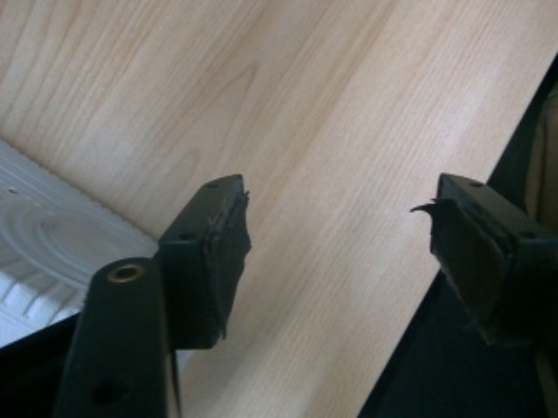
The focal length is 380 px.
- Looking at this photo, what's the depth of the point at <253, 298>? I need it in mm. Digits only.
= 176
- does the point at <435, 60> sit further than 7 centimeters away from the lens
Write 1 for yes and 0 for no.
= 1
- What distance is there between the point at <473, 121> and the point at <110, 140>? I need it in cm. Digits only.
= 17.3
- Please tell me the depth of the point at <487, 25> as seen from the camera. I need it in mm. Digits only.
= 182
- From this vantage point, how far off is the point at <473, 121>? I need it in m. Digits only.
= 0.179
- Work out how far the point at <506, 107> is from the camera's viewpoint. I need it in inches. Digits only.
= 7.1
